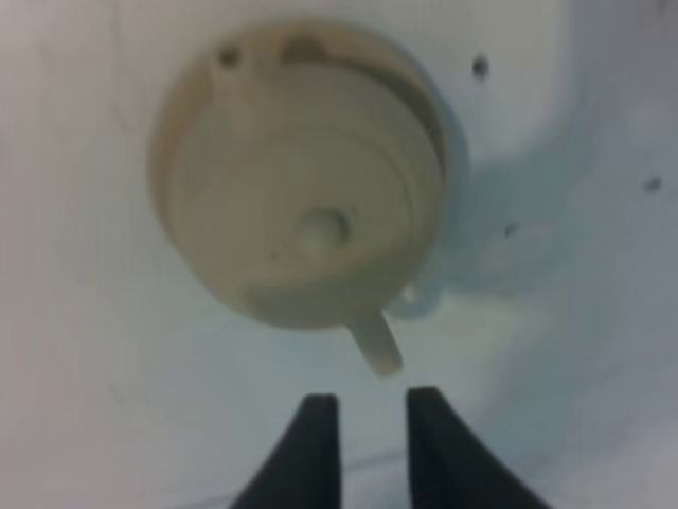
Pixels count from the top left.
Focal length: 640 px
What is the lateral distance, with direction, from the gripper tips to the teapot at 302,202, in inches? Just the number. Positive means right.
-0.4
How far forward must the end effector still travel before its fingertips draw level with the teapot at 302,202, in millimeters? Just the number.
76
